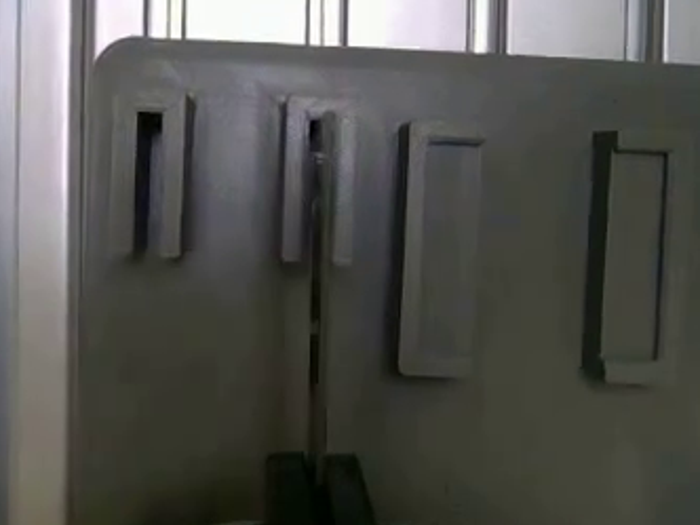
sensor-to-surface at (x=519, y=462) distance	8.2 inches
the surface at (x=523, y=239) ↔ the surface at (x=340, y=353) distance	2.0 inches
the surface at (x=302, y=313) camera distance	7.8 inches
